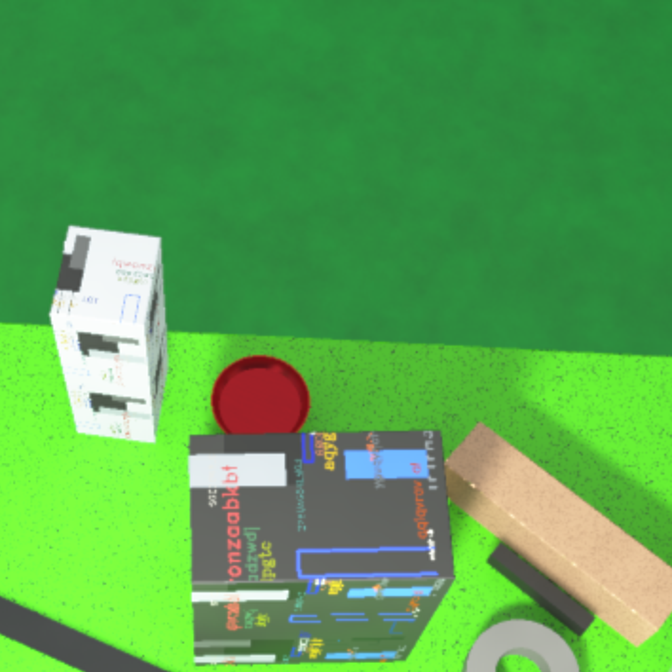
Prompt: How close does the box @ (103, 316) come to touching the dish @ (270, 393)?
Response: 3 cm

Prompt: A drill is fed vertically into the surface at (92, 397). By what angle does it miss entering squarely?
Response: 90°

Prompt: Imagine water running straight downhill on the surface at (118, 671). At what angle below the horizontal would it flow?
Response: 0°

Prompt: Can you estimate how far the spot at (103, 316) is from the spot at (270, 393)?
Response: 19 cm

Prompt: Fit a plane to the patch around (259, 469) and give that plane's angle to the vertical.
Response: 90°

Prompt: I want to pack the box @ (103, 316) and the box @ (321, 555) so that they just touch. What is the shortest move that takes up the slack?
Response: 7 cm

